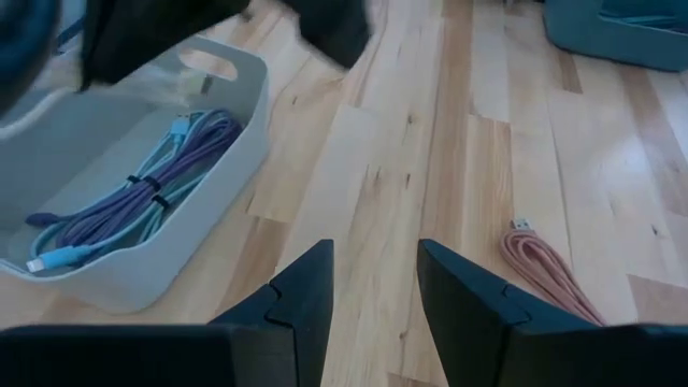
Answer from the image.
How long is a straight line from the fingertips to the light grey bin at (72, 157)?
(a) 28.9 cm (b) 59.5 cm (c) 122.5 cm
(a) 28.9 cm
